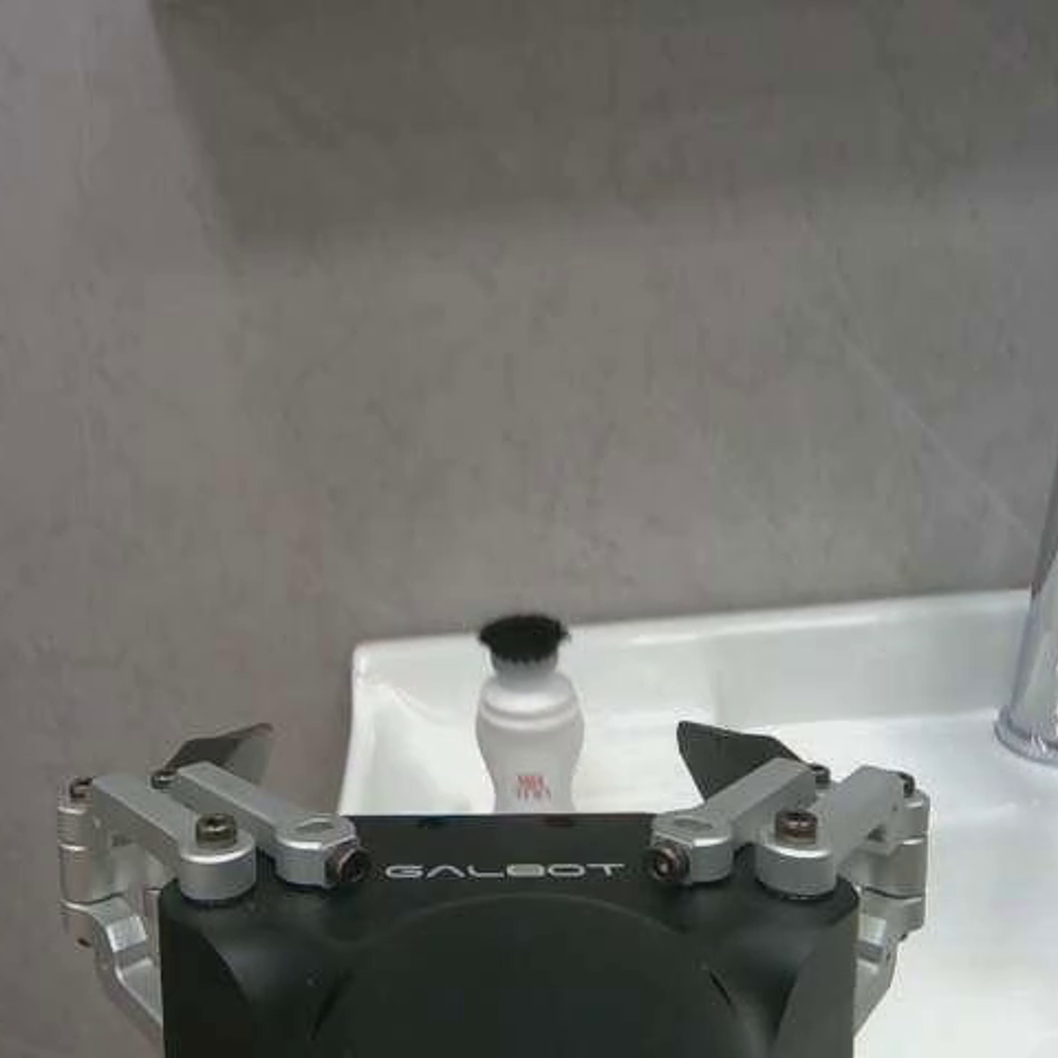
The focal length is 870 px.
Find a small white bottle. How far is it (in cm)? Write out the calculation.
Position in the image: (527, 715)
Endpoints: (477, 713), (580, 713)
Apparent size = 580 − 477 = 103 px
Real size ≈ 4.0 cm
Depth = focal length × real size / apparent size = 870 × 4.0 / 103 = 33.8 cm
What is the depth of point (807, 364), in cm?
50.0
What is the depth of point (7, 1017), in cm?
63.4
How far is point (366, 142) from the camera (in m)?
0.47
